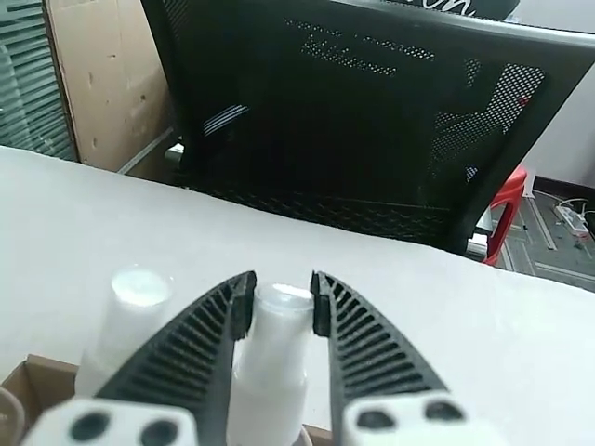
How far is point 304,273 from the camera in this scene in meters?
0.341

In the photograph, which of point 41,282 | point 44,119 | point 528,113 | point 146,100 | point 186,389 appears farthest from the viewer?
point 146,100

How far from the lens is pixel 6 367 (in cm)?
24.4

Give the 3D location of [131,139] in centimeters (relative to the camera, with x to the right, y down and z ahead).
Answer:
(-51.3, -24.6, 123.7)

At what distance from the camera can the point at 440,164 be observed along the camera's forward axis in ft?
1.640

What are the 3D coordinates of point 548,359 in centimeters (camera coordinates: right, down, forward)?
(18.3, 10.3, 31.8)

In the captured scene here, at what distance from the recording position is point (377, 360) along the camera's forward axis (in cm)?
9.7

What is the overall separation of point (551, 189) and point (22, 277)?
2.497 m

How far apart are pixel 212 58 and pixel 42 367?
367 millimetres

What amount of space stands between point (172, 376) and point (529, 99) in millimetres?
431

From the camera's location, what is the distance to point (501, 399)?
0.932 feet

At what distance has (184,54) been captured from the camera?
0.475 m

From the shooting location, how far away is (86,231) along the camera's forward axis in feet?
1.115

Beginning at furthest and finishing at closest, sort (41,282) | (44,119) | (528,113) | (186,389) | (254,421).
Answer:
(44,119) > (528,113) > (41,282) > (254,421) > (186,389)

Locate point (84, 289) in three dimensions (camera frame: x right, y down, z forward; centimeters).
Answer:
(-15.6, 4.6, 29.5)

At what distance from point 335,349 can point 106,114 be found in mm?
1167

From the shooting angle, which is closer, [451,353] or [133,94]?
[451,353]

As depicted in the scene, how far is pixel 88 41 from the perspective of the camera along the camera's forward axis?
38.00 inches

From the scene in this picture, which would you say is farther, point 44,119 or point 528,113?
point 44,119

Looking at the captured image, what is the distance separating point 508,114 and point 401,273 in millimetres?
210

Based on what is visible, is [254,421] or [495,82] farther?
[495,82]

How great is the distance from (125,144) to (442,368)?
1.154m

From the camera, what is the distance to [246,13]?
40.3 centimetres
